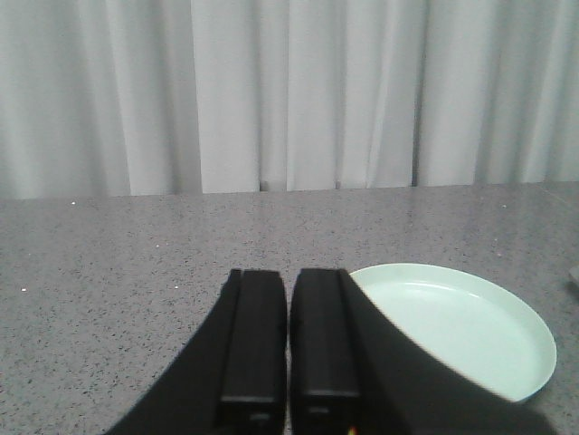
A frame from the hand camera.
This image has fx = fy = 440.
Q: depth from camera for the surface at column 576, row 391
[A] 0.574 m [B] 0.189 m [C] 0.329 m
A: C
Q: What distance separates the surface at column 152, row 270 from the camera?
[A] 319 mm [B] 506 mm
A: B
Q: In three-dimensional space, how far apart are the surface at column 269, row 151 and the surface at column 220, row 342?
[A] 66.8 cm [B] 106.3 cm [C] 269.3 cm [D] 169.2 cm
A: A
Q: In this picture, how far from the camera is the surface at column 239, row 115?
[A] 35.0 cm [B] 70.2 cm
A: B
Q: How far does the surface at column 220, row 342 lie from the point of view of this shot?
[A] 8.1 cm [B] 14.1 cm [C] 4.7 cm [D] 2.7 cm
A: A
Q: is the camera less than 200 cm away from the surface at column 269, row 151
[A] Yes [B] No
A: A
